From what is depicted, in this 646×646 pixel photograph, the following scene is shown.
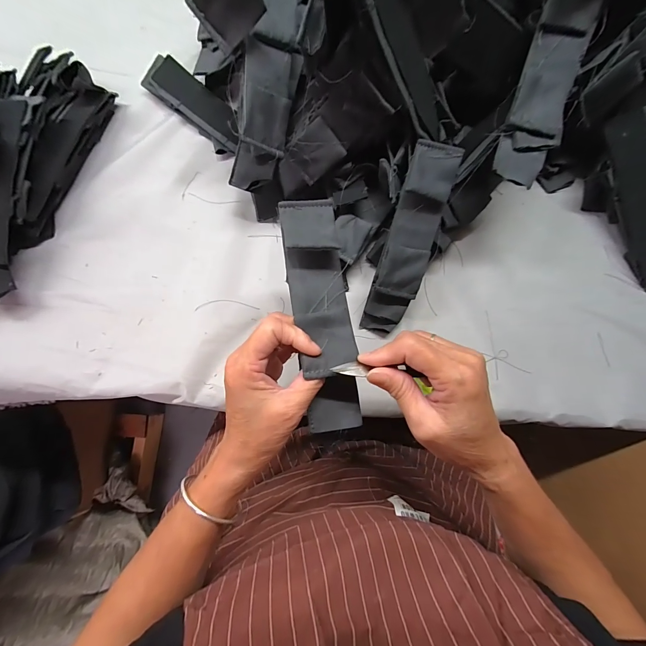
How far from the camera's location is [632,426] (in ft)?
1.094

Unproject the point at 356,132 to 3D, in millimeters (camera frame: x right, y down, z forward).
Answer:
(35, -199, 323)

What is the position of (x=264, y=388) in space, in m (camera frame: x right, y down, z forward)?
(-0.042, 0.047, 0.224)

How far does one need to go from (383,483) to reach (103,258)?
423mm

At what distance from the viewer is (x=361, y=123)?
31.9 centimetres

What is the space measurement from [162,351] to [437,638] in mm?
342

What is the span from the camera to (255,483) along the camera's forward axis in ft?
1.176

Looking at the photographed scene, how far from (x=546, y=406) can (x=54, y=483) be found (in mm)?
908

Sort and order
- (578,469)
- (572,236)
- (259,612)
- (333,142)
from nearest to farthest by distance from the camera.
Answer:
1. (259,612)
2. (333,142)
3. (572,236)
4. (578,469)

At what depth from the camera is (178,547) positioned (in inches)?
9.01

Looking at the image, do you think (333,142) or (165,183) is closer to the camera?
(333,142)

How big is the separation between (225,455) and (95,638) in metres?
0.158

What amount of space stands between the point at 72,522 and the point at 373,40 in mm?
1290

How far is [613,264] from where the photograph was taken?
0.367 meters

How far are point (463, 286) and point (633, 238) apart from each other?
19.9 cm

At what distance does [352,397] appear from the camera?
0.262 meters

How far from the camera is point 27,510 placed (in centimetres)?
61.2

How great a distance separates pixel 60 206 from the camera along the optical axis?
0.384 metres

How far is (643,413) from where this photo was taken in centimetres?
33.9

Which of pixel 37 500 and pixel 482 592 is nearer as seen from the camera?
pixel 482 592

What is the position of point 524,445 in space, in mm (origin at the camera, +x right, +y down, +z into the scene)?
(339, 207, 523)

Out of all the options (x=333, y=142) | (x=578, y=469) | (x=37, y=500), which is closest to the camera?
(x=333, y=142)

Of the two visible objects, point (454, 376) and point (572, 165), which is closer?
point (454, 376)
